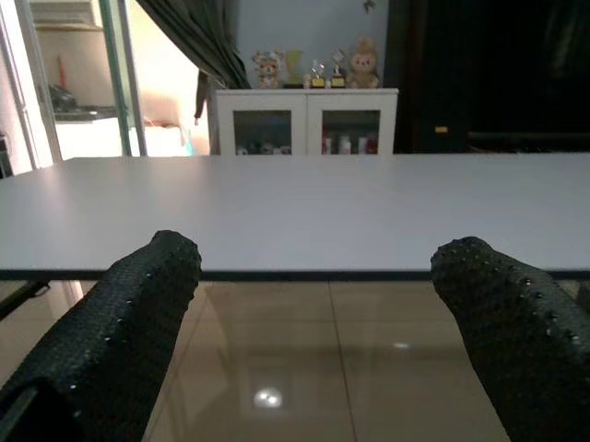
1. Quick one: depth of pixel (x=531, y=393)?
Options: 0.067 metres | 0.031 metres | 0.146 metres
0.067 metres
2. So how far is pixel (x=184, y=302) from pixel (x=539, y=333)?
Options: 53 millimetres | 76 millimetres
76 millimetres
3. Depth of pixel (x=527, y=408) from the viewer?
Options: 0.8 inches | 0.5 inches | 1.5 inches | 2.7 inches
2.7 inches
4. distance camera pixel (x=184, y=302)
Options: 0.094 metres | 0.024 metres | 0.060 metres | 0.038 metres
0.094 metres
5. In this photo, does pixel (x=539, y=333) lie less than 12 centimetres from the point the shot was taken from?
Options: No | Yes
Yes
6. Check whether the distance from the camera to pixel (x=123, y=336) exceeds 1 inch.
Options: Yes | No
Yes
